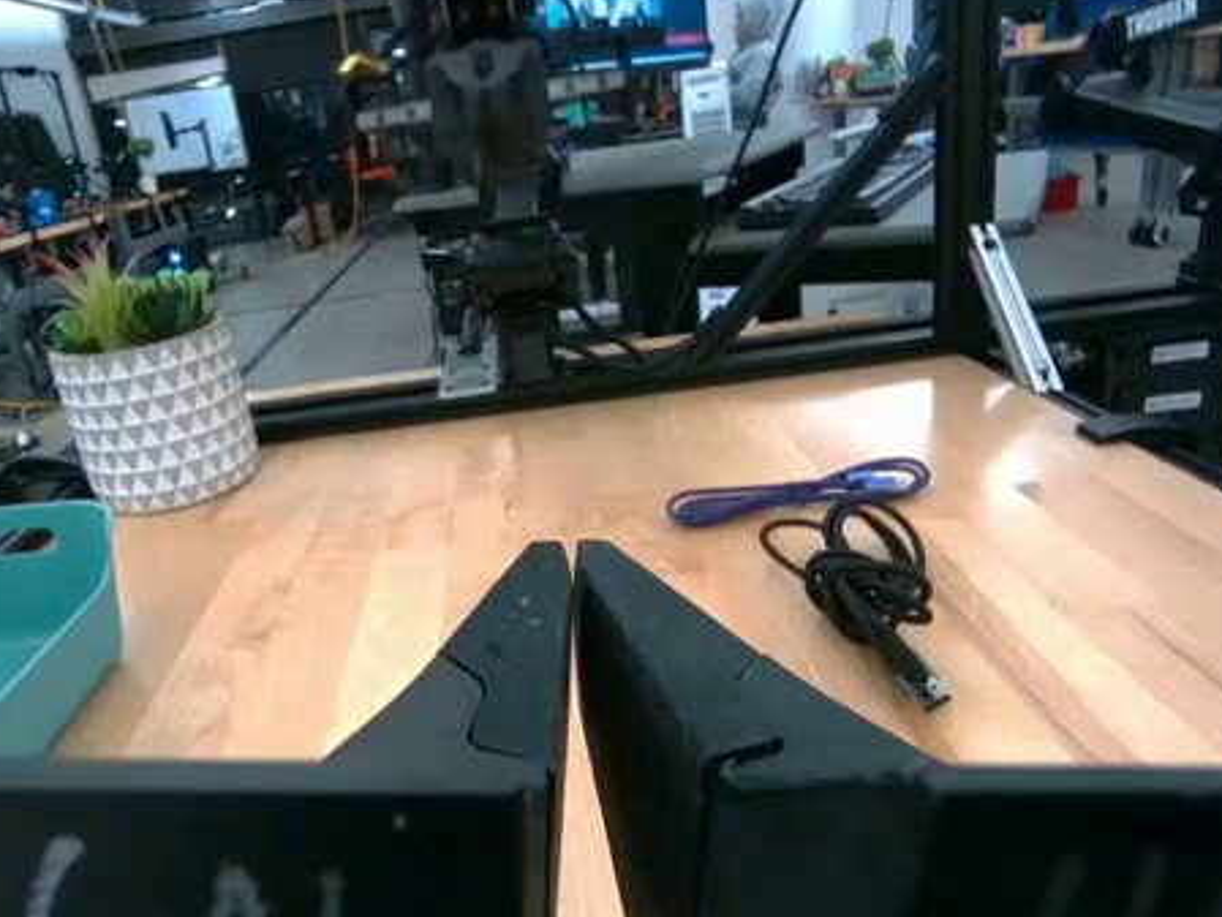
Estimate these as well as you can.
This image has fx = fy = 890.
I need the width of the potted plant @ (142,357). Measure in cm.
12.4cm or so.
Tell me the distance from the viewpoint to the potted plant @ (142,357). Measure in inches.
About 24.2in.
